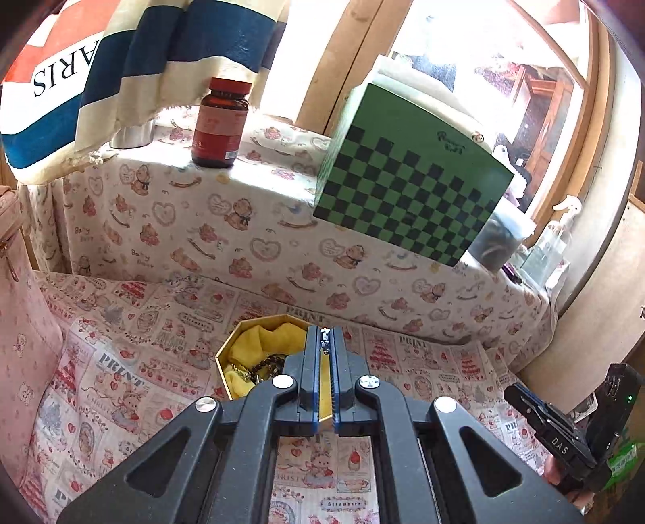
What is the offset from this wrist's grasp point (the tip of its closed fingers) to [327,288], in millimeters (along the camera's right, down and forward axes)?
(8, -10, 184)

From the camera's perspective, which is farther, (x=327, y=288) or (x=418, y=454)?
(x=327, y=288)

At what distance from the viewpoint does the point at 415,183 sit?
0.20 m

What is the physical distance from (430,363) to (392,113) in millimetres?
334

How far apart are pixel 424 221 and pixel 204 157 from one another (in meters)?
0.24

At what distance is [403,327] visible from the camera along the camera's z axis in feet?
1.19

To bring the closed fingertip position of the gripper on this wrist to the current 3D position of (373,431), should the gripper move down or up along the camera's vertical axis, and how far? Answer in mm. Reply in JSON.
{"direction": "down", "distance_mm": 17}

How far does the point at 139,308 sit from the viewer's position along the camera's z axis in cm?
24.5

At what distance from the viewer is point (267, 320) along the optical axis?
246mm

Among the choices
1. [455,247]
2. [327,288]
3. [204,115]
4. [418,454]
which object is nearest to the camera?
[418,454]

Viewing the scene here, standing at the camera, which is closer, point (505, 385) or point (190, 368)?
point (190, 368)

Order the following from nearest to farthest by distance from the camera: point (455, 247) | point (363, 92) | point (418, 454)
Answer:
1. point (418, 454)
2. point (363, 92)
3. point (455, 247)

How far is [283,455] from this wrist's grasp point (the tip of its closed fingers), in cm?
13.4

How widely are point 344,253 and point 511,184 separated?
44.9 cm

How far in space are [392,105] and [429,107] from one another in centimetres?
5.6

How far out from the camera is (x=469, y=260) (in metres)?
0.31

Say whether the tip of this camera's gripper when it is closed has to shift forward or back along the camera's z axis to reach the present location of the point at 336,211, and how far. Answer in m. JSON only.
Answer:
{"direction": "forward", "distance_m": 0.094}

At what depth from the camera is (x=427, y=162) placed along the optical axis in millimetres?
188

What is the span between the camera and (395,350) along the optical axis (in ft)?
1.08

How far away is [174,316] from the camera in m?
0.24

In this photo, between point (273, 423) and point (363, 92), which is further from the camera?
point (363, 92)

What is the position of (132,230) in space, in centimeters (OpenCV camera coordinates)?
(-24.8, -5.1, 25.4)

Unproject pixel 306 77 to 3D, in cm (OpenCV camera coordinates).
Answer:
(-2.3, -30.0, 30.3)

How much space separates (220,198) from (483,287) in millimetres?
372

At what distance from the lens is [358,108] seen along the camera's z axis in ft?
0.54

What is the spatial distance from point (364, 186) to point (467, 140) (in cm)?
10.7

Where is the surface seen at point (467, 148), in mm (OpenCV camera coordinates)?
(132, -108, 176)
